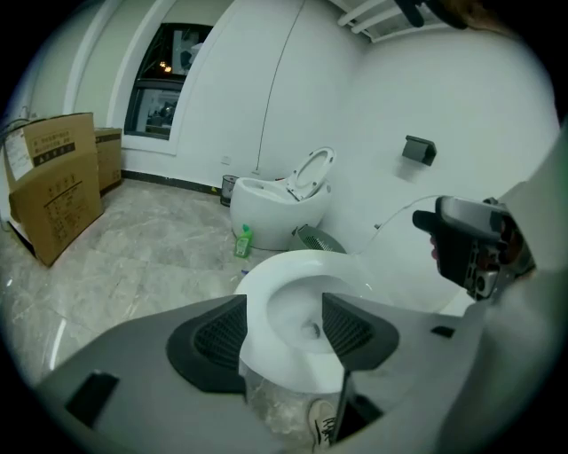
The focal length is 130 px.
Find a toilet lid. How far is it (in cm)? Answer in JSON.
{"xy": [304, 182], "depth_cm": 90.5}
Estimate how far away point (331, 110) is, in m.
1.160
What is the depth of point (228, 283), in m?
0.637
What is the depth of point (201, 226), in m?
0.887
